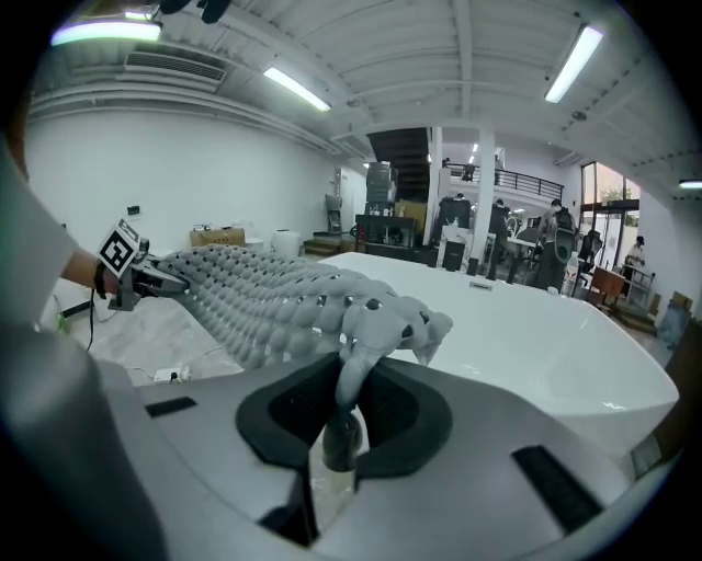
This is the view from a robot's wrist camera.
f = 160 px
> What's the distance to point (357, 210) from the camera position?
580.1 cm.
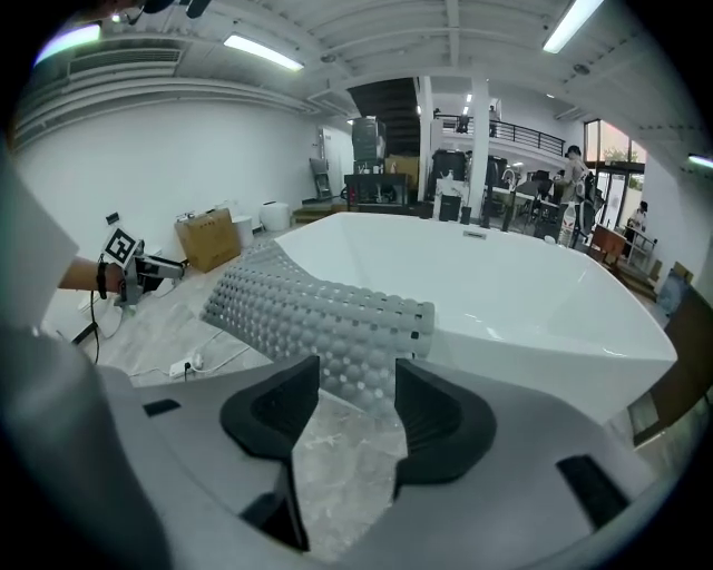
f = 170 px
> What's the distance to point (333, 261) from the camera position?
81.3 cm.
